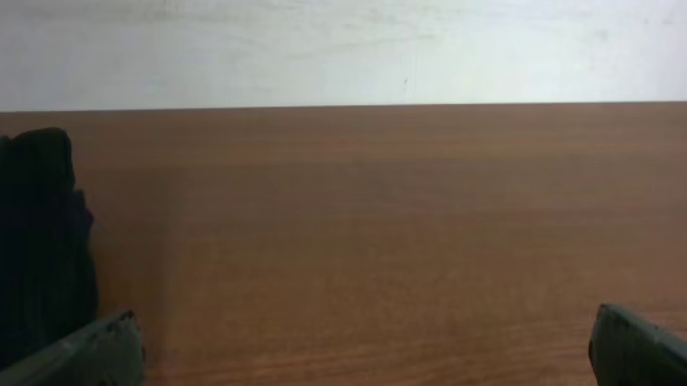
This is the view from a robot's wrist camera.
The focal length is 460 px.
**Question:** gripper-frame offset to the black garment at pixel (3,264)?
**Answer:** Left 20.5 cm; down 8.9 cm; forward 13.4 cm.

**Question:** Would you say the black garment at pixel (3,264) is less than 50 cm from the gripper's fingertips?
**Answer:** Yes.

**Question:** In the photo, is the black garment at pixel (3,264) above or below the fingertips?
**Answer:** Above.

